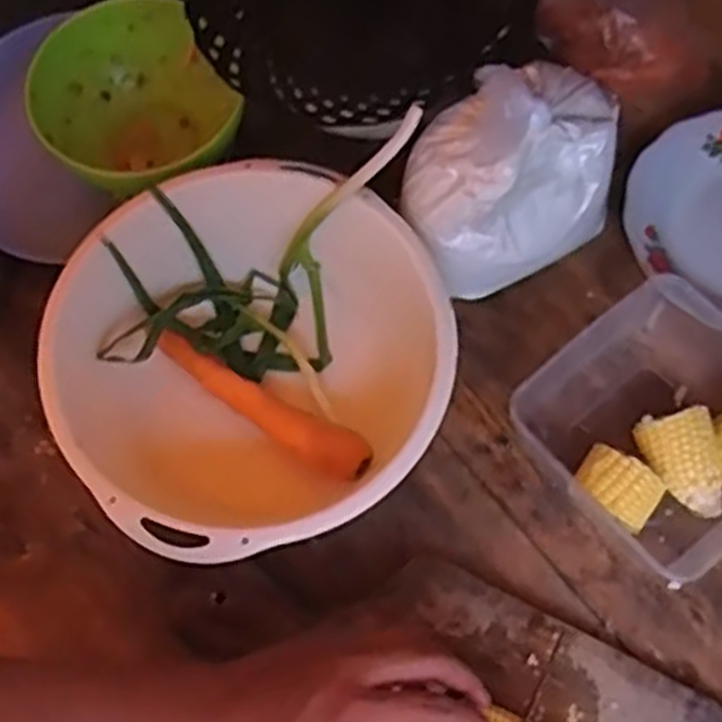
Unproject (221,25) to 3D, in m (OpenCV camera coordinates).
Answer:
(-0.094, -0.225, 0.605)

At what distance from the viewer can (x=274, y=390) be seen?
60.1 centimetres

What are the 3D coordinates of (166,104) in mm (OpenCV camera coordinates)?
(-150, -197, 691)

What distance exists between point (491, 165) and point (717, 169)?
248mm

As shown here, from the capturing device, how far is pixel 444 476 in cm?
59.8

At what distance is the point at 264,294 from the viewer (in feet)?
2.100

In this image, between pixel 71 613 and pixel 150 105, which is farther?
pixel 150 105

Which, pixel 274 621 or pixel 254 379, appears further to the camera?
pixel 254 379

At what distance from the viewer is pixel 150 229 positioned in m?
0.592

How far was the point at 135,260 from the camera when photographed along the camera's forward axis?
596 millimetres

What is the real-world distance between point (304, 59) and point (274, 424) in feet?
0.813

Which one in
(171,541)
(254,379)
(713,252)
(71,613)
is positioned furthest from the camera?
(713,252)

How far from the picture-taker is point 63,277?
54.8 cm

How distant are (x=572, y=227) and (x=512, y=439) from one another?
14.9cm

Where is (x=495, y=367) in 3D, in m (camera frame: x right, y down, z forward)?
(0.094, 0.005, 0.630)

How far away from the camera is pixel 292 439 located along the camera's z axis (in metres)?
0.574

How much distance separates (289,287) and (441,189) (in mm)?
143

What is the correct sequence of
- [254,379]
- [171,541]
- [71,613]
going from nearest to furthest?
[171,541], [71,613], [254,379]

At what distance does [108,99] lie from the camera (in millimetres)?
686

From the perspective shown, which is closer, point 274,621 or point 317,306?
point 274,621

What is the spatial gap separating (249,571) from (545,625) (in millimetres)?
189

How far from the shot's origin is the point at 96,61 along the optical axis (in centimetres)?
66.9
